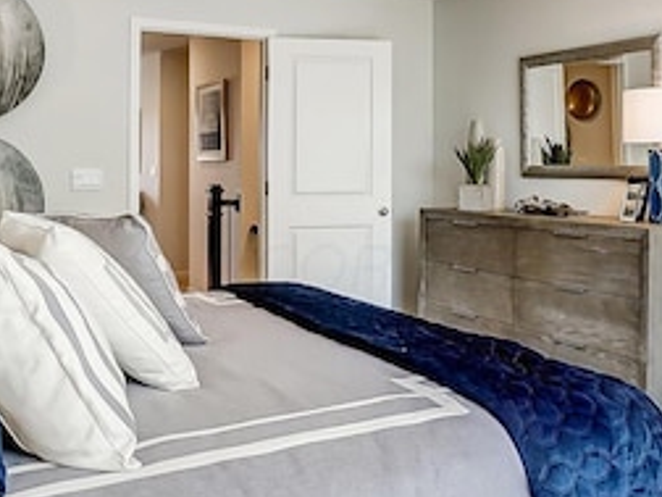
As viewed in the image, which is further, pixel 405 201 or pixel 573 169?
pixel 405 201

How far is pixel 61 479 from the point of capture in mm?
1282

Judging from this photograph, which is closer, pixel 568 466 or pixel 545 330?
pixel 568 466

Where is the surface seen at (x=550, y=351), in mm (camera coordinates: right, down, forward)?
(1099, 514, 4186)

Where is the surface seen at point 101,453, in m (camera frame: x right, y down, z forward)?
(-0.35, 0.32, 1.33)

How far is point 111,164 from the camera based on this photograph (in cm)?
487

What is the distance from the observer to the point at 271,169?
524 centimetres

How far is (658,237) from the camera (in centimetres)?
364

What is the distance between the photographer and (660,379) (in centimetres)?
366

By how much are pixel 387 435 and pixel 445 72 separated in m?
4.59

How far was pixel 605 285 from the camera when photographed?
384 centimetres

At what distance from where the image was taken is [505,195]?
5256 mm

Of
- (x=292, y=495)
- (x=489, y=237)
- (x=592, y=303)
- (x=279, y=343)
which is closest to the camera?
(x=292, y=495)

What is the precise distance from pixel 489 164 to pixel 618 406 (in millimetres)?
3728

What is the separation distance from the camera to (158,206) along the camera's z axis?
844 cm

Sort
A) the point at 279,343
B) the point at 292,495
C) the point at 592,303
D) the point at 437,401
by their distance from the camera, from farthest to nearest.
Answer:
the point at 592,303 > the point at 279,343 > the point at 437,401 > the point at 292,495

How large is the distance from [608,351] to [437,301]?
142 cm

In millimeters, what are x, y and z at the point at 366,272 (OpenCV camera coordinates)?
(234, 155, 5454)

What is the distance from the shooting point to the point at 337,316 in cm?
251

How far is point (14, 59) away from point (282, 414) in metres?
3.58

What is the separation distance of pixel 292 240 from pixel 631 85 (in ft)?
7.13

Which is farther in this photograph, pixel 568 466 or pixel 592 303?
pixel 592 303

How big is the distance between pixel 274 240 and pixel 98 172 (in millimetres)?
1108
